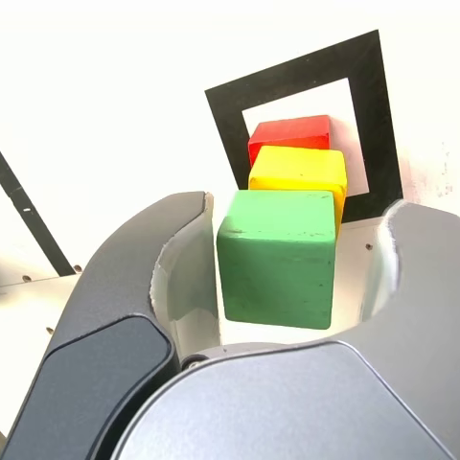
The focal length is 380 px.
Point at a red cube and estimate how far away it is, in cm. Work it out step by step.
Pixel: (309, 133)
Edges: (248, 145), (329, 128)
Apparent size = sqrt((329 - 248)^2 + (145 - 128)^2) = 83 px
Actual size: about 4.1 cm
Distance = focal length * actual size / apparent size = 380 * 4.1 / 83 = 18.8 cm
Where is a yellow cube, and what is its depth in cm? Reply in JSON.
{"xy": [283, 168], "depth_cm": 16.2}
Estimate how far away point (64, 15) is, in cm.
22.4
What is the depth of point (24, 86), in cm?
25.5
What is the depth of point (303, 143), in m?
0.185
